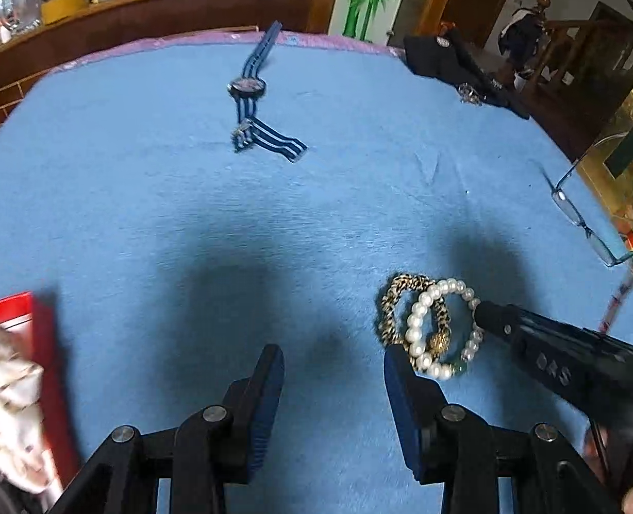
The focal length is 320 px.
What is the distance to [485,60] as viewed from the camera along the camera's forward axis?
297.4 cm

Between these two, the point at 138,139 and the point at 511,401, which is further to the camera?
the point at 138,139

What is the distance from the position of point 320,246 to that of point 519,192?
0.831 ft

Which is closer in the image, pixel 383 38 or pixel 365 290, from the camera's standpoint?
pixel 365 290

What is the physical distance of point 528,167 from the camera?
343 mm

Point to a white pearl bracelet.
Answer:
(421, 317)

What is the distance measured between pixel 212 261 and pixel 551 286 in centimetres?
29.0

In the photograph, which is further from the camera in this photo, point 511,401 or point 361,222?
point 361,222

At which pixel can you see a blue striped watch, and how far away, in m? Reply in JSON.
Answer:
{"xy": [248, 88], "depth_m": 0.306}

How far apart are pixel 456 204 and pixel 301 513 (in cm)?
27.0

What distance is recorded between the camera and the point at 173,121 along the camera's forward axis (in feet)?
0.899

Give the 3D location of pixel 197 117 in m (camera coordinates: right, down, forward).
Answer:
(-0.120, -0.140, 0.281)

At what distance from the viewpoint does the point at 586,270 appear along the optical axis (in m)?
0.258

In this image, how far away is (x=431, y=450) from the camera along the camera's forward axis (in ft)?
0.202

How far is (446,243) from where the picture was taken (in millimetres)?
239

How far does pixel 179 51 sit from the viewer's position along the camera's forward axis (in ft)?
1.220

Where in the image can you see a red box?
(45, 339)

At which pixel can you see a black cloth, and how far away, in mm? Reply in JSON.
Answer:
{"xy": [441, 56], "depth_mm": 419}

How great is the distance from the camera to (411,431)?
71mm

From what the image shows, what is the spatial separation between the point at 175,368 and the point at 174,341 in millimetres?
16

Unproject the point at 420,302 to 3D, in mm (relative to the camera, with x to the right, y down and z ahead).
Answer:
(67, 29, 193)

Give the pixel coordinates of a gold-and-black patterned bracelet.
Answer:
(390, 311)
